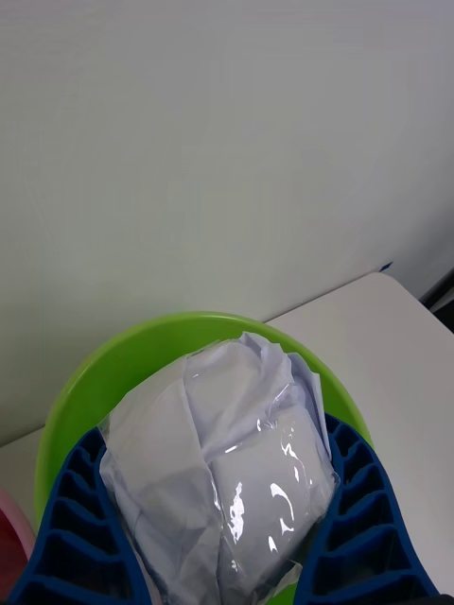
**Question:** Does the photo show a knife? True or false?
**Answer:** False

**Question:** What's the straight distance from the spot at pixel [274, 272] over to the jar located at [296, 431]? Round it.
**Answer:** Jar not visible

**Question:** Given the trash located at [228, 473] and the spot at pixel [301, 3], return the one farther from the camera.
**Answer:** The spot at pixel [301, 3]

